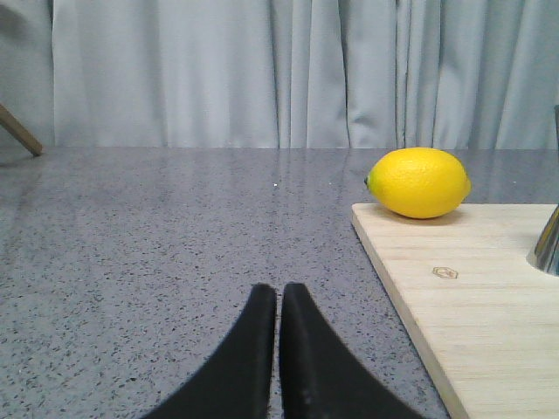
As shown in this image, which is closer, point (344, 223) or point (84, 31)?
point (344, 223)

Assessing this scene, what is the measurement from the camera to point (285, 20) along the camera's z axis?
0.69m

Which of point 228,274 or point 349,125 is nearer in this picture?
point 228,274

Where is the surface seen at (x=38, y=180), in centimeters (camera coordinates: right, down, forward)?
(-30.4, -1.5, 54.9)

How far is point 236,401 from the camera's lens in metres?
0.06

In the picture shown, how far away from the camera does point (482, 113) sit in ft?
2.46

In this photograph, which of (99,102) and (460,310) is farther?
(99,102)

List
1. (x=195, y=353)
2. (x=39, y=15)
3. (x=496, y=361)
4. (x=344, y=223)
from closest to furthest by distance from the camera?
(x=496, y=361)
(x=195, y=353)
(x=344, y=223)
(x=39, y=15)

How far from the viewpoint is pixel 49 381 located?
9.03 inches

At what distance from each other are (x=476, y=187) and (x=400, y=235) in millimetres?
248

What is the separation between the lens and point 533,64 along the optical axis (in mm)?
709

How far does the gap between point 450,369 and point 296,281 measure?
0.440ft

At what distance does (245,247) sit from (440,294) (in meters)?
0.17

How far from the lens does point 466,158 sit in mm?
694

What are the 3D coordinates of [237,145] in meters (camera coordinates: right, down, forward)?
(-0.073, -0.080, 0.735)

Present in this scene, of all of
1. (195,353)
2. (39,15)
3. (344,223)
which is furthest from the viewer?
(39,15)

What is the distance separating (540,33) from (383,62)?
254 mm

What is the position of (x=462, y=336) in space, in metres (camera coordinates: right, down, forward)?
(0.101, 0.080, 0.241)

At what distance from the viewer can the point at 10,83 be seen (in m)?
0.68

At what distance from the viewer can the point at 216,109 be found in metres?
0.71

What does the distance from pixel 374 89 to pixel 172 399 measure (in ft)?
2.29

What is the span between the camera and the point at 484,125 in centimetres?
75.7

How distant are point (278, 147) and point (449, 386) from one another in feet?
1.86
